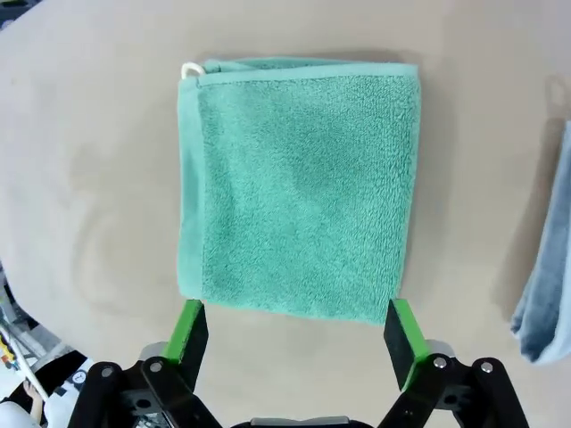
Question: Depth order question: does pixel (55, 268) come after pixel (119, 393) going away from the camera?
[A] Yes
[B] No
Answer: [A]

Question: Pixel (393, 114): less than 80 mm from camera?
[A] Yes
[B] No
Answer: [B]

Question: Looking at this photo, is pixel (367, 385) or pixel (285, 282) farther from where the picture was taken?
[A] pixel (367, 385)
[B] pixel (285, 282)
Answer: [A]

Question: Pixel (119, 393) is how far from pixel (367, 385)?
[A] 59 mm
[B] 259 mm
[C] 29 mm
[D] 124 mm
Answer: [B]

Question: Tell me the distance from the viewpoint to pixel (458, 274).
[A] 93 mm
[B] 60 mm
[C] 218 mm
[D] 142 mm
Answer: [C]

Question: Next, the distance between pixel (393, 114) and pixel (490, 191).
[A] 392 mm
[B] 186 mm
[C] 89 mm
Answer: [C]

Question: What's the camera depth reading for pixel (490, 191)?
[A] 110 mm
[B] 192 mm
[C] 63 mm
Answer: [B]

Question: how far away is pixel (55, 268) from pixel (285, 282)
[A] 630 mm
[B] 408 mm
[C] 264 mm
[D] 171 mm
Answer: [B]

